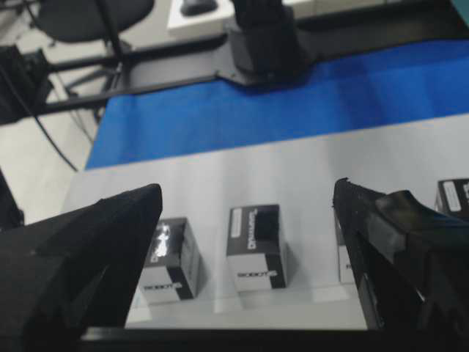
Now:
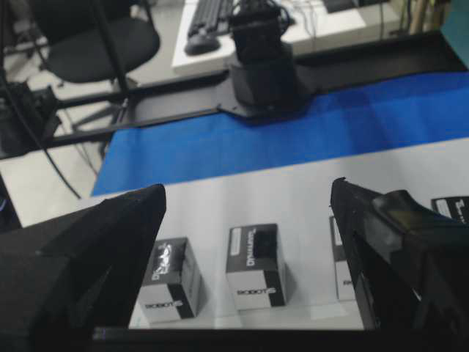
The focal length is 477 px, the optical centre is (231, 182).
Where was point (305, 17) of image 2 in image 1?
out of view
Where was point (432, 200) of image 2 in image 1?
[439, 182]
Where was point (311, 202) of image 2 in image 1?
[313, 179]
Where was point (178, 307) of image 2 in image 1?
[177, 289]
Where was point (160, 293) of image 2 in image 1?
[159, 275]
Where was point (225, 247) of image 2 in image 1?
[225, 227]
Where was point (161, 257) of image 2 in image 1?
[160, 238]
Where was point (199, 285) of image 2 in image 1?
[199, 266]
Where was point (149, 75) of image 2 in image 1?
[144, 36]
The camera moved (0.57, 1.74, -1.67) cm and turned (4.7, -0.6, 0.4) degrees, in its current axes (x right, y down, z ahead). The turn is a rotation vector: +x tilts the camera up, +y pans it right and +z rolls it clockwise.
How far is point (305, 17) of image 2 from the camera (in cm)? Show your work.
Match in image 1: out of view, so can't triangulate
Depth ≈ 127.6 cm
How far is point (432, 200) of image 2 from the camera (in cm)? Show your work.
Match in image 1: (439, 182)
Lens distortion: small
Corrected for the turn = (439, 182) rotated by (-4.7, 0.6, -0.4) degrees = (446, 220)
Shift in y = 220 - 200 = 20 px
Pixels from centre = 220 - 182 = 38 px
Depth = (focal length * move down - pixels from centre * move ahead) / shift = (477 * 1.74 - 38 * (-1.67)) / 20 = (829.98 - (-63.46)) / 20 = 893.44 / 20 = 44.7 cm
